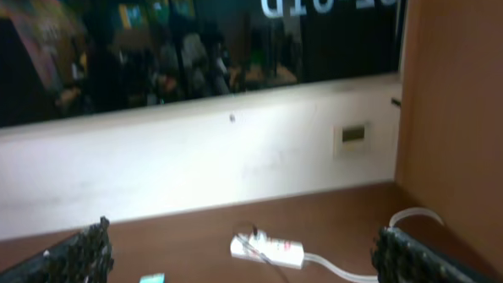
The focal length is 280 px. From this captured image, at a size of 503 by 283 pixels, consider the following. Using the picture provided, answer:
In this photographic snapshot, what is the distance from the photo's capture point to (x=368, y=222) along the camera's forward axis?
2.859 ft

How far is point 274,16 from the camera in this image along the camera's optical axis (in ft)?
2.574

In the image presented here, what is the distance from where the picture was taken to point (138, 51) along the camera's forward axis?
0.773 metres

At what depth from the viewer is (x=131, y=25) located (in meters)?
0.744

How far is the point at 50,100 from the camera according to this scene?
2.594 ft

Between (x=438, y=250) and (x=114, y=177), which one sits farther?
(x=114, y=177)

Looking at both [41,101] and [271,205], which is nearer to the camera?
[41,101]

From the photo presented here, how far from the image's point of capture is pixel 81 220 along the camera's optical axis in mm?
961

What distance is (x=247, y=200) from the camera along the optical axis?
101.3 centimetres

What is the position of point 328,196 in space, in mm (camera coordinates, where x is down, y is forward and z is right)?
(200, 1008, 280)

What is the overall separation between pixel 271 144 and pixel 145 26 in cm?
52.3

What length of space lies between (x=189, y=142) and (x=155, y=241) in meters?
0.335

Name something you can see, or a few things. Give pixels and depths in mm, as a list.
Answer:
- socket [267, 248]: 769 mm
- pale wall [187, 171]: 937 mm

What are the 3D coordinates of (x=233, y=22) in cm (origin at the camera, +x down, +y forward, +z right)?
(-33.9, 77.6, -5.1)

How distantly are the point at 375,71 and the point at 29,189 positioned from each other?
1.205m

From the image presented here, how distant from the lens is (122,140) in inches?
33.98

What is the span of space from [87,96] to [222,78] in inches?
15.97
